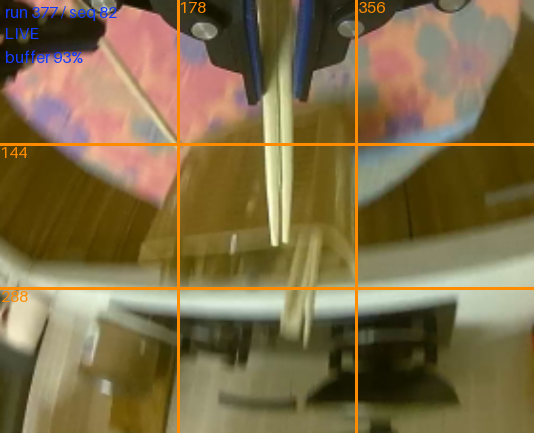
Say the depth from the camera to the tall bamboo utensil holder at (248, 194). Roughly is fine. 25 centimetres
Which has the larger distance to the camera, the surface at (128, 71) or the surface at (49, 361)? The surface at (49, 361)
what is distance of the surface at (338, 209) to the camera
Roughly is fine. 22 centimetres
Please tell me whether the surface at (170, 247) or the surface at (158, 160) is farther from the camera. The surface at (158, 160)
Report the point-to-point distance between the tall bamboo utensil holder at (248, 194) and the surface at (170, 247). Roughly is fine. 8 centimetres
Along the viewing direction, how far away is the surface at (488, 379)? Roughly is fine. 64 centimetres
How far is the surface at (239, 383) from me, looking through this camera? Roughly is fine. 99 centimetres
